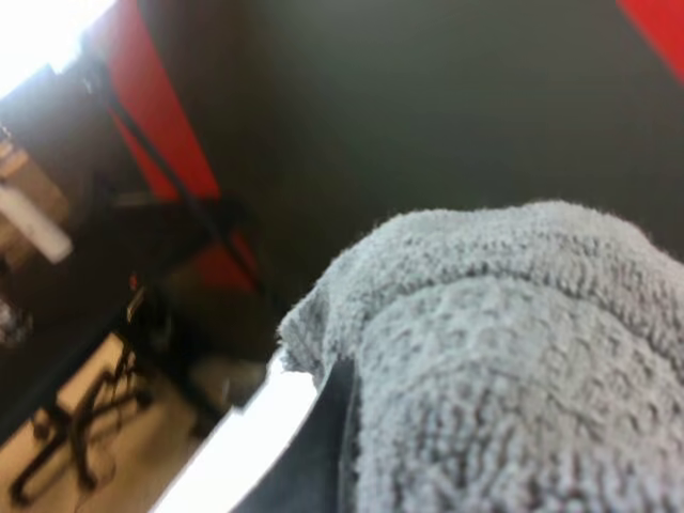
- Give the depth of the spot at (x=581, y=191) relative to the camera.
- ~81.8 centimetres
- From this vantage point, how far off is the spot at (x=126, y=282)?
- ~126.5 centimetres
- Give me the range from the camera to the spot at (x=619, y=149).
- ~75.2 centimetres
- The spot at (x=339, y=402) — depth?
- ~9.1 centimetres
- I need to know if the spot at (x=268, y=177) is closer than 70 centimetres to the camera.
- No
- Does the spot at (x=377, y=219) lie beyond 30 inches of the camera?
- Yes
